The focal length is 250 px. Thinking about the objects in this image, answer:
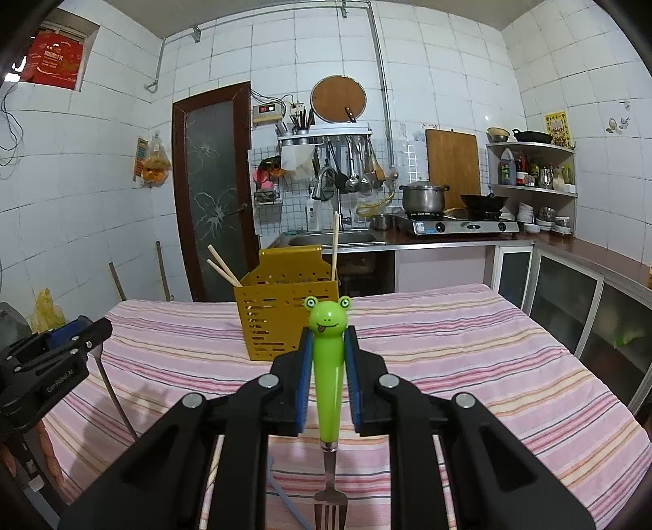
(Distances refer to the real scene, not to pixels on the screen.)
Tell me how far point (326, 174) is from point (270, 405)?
1.48 meters

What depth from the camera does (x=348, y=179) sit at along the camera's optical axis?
1.43 meters

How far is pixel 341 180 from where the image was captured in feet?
4.69

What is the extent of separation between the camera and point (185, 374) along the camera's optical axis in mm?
330

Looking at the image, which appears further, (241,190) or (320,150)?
(241,190)

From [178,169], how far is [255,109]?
719 mm

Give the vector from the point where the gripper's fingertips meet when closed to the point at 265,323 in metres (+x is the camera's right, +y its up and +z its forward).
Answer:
(-0.092, -0.045, 0.230)

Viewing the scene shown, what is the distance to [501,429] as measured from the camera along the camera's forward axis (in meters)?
0.04

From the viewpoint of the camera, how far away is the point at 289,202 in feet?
5.27

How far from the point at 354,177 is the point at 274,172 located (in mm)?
502

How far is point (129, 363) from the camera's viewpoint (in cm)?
33.1

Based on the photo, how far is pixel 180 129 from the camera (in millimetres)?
1441

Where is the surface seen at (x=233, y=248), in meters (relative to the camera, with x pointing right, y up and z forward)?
(-0.673, 0.141, 1.727)

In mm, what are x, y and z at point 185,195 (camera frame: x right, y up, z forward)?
(-1049, 541, 1598)

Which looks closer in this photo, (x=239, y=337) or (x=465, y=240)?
(x=239, y=337)

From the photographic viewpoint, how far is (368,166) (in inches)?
58.57

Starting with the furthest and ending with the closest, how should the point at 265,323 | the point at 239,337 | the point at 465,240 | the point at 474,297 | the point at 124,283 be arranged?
the point at 124,283 > the point at 465,240 > the point at 474,297 > the point at 239,337 > the point at 265,323

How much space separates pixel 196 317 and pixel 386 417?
55.8 centimetres

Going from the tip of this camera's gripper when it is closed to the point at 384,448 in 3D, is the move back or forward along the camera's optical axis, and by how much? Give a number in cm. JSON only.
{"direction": "forward", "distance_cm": 7.7}

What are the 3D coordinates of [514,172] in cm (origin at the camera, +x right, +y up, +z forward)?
(135.4, 68.7, 133.8)

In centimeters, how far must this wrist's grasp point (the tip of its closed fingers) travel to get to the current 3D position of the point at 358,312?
37.2

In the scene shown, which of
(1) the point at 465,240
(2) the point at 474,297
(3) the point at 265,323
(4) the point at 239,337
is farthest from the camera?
(1) the point at 465,240

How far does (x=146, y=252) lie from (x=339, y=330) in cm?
198.0

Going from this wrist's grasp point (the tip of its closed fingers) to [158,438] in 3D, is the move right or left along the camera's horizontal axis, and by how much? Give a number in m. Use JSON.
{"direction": "left", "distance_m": 0.045}

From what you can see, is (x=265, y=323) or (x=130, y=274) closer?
(x=265, y=323)

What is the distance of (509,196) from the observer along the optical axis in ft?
4.98

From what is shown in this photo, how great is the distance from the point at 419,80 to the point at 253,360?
1954 mm
